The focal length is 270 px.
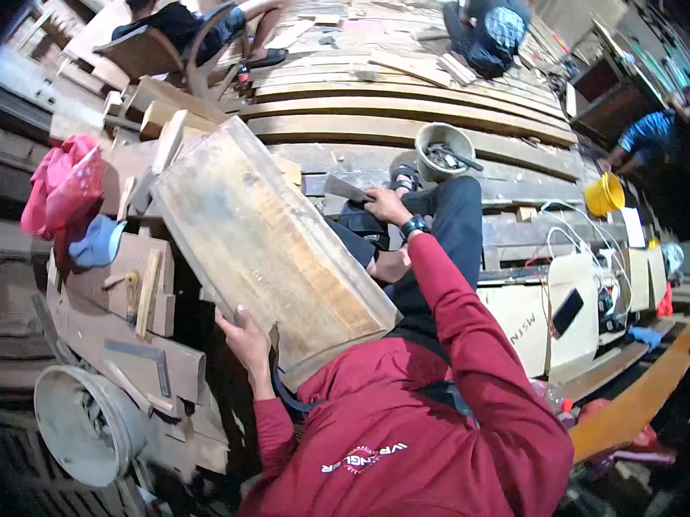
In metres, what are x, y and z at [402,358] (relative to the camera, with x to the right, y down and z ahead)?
(0.108, 0.187, 0.461)

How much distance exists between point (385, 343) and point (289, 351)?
18.8cm

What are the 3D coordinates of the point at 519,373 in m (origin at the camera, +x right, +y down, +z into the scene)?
(0.234, 0.156, 0.274)

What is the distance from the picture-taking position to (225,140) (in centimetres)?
50.6

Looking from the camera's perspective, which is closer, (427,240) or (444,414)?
(444,414)

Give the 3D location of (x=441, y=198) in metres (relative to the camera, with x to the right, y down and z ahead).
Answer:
(0.243, -0.150, 0.619)

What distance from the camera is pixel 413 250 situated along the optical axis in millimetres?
518

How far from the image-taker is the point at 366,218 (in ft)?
2.08

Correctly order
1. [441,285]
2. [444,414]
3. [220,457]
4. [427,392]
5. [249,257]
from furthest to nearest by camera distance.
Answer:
[220,457]
[249,257]
[441,285]
[427,392]
[444,414]

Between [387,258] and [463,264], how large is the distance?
0.595 ft

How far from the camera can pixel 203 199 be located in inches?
19.25

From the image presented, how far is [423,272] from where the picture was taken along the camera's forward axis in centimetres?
48.3

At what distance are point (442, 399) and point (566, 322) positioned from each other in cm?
55.1

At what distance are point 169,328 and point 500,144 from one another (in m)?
1.81

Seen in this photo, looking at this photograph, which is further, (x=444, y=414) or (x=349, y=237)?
(x=349, y=237)

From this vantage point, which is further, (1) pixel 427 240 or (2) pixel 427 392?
(1) pixel 427 240

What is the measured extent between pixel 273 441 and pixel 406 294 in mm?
400

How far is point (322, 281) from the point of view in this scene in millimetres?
501

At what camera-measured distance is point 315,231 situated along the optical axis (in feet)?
1.68

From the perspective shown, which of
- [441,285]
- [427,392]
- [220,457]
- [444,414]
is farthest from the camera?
[220,457]

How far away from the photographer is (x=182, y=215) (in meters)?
0.48

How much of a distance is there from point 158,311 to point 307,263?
368mm

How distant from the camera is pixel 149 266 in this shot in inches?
18.53
